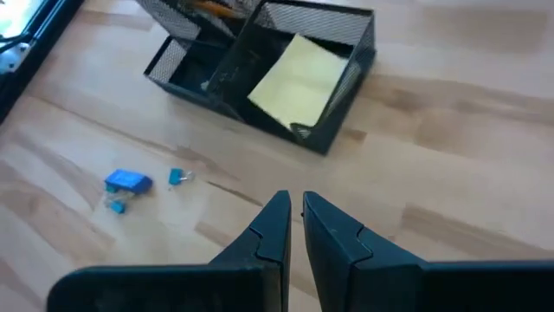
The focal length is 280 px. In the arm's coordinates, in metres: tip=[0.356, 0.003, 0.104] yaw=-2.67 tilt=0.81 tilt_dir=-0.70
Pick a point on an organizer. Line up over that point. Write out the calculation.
Organizer: pixel (202, 61)
Spot straight below the gripper: (349, 233)
Gap right in the image ≈ -0.143 m
Gap up in the image ≈ 0.191 m
Image right, in the arm's axes = (cos(yaw), sin(yaw)) = (cos(-2.67), sin(-2.67)) = (-0.891, -0.454)
Image up, in the arm's axes = (-sin(yaw), cos(yaw)) = (0.454, -0.891)
Move = gap right · image right + gap up · image up = -0.143 · (-0.891, -0.454) + 0.191 · (0.454, -0.891) = (0.214, -0.105) m
Target = tip + move = (0.356, 0.003) + (0.214, -0.105) = (0.570, -0.102) m
Distance to move = √(0.214² + (-0.105)²) = 0.238 m
Lined up before the move (within 0.02 m)? 0.238 ≥ 0.02, so no
